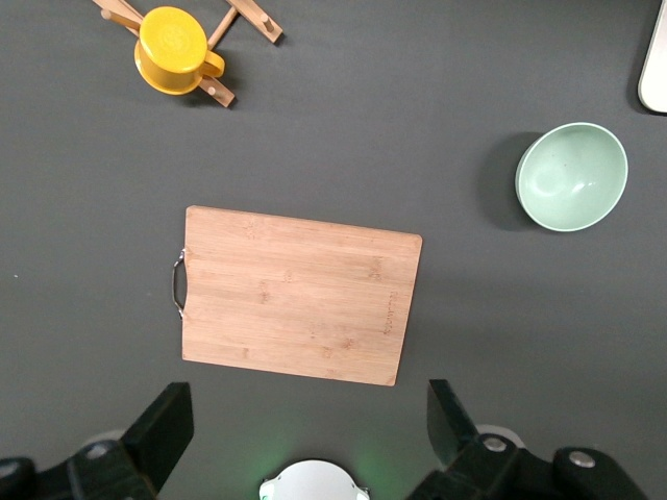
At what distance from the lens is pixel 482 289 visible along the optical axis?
0.594 m

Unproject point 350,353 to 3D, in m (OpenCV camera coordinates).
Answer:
(0.021, 0.150, 0.611)

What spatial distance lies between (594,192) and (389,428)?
464 mm

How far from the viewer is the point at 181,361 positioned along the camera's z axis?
63.1 cm

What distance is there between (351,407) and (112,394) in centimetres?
38.8

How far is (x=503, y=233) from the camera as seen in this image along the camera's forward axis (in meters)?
0.572

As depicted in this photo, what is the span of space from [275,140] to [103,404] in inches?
20.07

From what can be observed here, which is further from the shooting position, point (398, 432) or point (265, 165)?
point (398, 432)

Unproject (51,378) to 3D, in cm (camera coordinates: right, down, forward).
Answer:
(-45.7, 19.9, 64.2)

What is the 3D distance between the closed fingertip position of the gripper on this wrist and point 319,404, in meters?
0.515

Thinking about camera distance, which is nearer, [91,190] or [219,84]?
[219,84]

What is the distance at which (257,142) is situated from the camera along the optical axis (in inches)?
21.48

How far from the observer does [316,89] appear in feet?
1.731

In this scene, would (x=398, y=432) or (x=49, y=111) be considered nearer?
(x=49, y=111)

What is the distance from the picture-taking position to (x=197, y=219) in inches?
22.11

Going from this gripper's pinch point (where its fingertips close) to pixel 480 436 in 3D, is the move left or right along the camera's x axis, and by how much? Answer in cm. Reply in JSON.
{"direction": "right", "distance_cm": 5.0}

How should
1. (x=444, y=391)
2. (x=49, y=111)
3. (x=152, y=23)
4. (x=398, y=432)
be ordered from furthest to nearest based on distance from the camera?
(x=398, y=432) → (x=49, y=111) → (x=152, y=23) → (x=444, y=391)

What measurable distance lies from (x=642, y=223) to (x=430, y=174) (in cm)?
31.1

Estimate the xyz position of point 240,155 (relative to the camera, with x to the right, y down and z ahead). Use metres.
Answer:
(-0.131, -0.135, 0.550)

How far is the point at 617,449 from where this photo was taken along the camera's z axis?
2.162 feet

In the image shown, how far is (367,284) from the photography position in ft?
1.906

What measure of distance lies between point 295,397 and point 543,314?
0.403 metres

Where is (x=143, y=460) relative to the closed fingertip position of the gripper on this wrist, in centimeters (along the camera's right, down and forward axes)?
(-4.4, -0.4, -5.1)

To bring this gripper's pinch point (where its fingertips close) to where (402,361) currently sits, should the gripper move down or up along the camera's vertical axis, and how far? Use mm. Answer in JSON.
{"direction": "down", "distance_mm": 104}

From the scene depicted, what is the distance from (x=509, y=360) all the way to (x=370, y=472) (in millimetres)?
298

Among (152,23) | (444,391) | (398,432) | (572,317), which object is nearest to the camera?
(444,391)

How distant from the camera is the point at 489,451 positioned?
10.2cm
